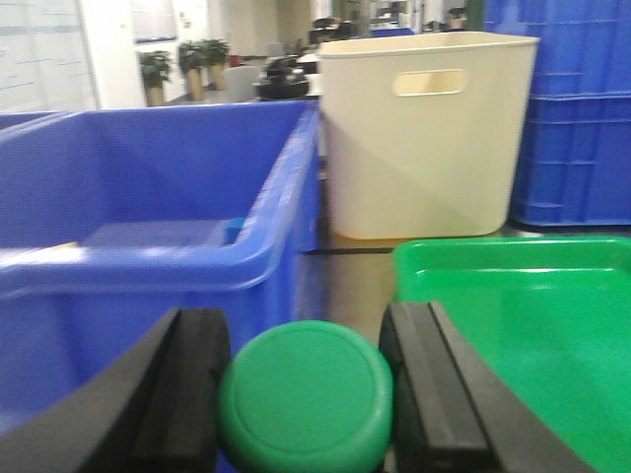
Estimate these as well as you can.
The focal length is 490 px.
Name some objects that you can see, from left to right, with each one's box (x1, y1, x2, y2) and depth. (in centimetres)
blue plastic bin: [0, 101, 319, 432], 71.2 cm
beige plastic bin: [320, 32, 538, 239], 55.0 cm
green plastic bin: [394, 236, 631, 473], 44.1 cm
blue plastic crate: [485, 0, 631, 95], 53.9 cm
blue plastic crate: [511, 95, 631, 226], 58.7 cm

